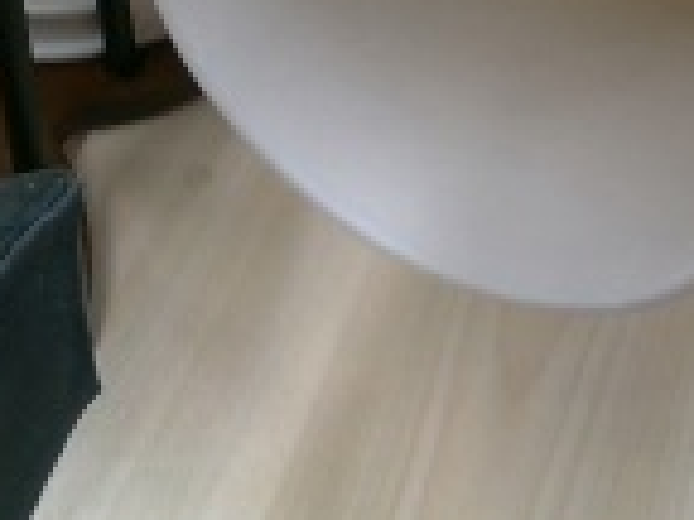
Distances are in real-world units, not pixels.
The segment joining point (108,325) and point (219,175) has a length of 4.2 cm.
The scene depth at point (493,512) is 20.0 cm.
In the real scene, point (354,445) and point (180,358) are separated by 3.8 cm, point to point.
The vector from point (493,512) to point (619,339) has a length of 4.9 cm.
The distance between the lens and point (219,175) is 23.0 cm.
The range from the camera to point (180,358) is 20.7 cm.
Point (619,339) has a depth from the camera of 22.3 cm.
